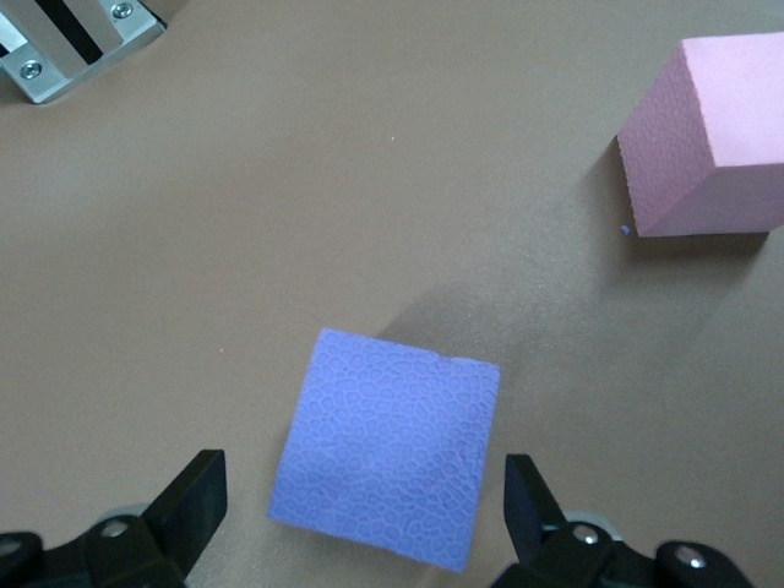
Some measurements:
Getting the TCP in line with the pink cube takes 0.13 m right and 0.12 m up.
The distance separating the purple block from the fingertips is 0.03 m.
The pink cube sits 0.17 m from the camera.
